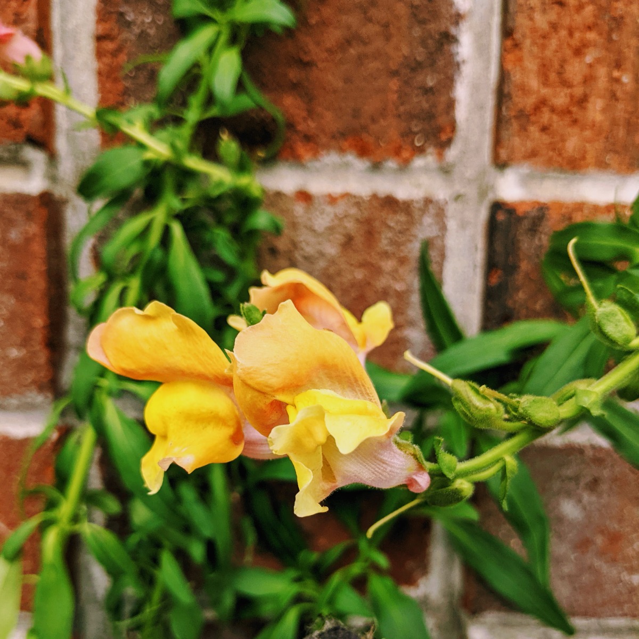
the orange petal at (292, 367) broader than 1 cm
True or false? true
how long is the orange-yellow flower cluster
(Unit: cm) Roughly is fine. Just the number. 6
Between the yellow snapdragon bloom at (317, 409) and the green leaf at (482, 354), which is nearer the lens? yellow snapdragon bloom
How far is it from the orange snapdragon bloom at (320, 309) over to the orange-yellow flower cluster at (266, 388)? (Unit: cm) Roughly is fine. Just the number. 4
The green leaf at (482, 354) to the orange petal at (292, 367), how far? (Unit: cm) Roughly is fine. Just the number. 8
